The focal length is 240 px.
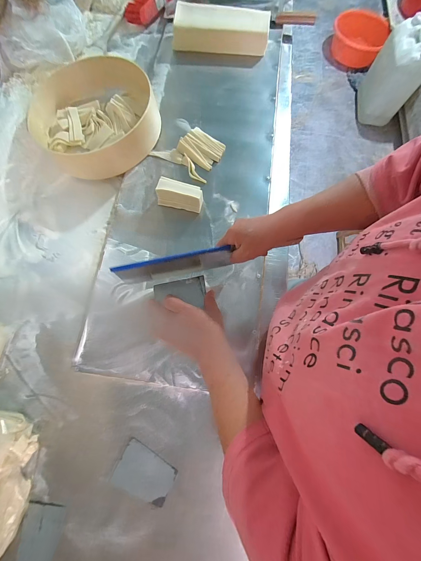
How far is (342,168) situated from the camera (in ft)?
5.619

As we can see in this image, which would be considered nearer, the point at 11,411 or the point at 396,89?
the point at 11,411

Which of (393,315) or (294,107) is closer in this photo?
(393,315)

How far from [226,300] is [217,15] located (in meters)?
0.792

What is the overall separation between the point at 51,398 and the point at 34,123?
62.9 centimetres

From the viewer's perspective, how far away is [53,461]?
0.430 meters

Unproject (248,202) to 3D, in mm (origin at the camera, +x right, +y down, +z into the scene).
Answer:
(89, -186, 564)

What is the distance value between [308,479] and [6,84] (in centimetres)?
99.1

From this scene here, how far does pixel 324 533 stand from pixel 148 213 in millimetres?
555

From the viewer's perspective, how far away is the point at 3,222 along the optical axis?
552 mm

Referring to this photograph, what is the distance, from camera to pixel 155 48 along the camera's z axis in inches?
28.41

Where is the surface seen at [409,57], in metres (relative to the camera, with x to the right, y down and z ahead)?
(1.290, -1.447, 1.541)

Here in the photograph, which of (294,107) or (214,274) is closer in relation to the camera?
(214,274)

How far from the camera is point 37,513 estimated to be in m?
0.410

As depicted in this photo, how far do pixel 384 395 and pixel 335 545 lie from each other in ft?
0.327

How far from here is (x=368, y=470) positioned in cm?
14.4

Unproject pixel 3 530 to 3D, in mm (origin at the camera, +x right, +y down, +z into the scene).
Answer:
(-333, 403, 383)

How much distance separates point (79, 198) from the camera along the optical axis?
569mm

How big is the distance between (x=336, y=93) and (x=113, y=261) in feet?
8.318

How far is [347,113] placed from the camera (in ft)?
6.520

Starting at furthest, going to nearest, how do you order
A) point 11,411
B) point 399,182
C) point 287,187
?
point 287,187 → point 11,411 → point 399,182

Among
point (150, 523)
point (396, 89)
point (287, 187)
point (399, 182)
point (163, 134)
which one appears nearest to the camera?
point (399, 182)

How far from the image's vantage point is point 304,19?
2.478ft
